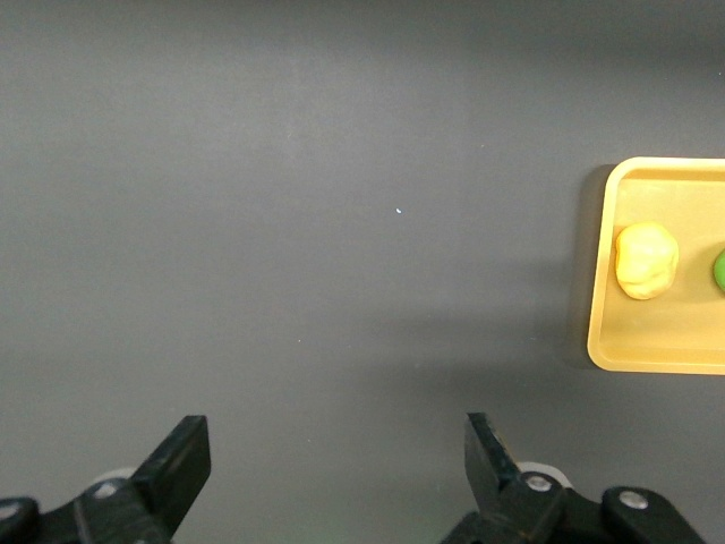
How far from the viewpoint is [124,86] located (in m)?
0.535

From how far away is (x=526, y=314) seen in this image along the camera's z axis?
56.5 cm

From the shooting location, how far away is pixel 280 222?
0.556m

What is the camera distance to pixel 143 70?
53.2cm

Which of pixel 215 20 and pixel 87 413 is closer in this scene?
pixel 215 20

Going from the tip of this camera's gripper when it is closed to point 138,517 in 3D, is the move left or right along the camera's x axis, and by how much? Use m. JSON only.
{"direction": "left", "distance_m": 0.037}

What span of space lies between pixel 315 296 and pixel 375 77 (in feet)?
0.915

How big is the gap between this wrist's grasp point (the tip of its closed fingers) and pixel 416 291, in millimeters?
409

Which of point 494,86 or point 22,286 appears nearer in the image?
point 494,86

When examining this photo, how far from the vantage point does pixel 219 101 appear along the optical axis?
1.755 ft

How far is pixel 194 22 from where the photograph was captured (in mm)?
521

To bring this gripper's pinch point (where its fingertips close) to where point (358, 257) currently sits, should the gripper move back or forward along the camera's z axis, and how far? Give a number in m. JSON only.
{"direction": "forward", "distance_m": 0.395}

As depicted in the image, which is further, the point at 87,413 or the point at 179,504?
the point at 87,413

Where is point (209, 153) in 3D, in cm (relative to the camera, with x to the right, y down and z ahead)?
(-19.6, -15.4, 54.5)

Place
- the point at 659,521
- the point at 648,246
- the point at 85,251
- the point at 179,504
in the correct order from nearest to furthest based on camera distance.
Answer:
the point at 659,521
the point at 179,504
the point at 648,246
the point at 85,251

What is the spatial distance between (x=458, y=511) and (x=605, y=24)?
2.134 ft

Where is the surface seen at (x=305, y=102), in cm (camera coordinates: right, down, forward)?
(-7.4, -21.2, 53.2)

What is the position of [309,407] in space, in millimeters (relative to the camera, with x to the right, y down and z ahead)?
(-76, 177, 594)

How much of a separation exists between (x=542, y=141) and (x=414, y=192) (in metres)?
0.166

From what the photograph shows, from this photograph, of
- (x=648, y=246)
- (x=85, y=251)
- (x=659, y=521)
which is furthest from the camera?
(x=85, y=251)

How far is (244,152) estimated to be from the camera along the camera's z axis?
21.39 inches

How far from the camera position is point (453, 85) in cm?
52.4

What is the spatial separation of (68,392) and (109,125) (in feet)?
1.199

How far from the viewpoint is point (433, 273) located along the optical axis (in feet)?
1.838

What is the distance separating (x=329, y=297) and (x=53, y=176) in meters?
0.384

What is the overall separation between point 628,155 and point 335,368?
1.484 feet

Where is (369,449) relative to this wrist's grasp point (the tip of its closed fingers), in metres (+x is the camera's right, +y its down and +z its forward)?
(0.016, 0.174, 0.437)
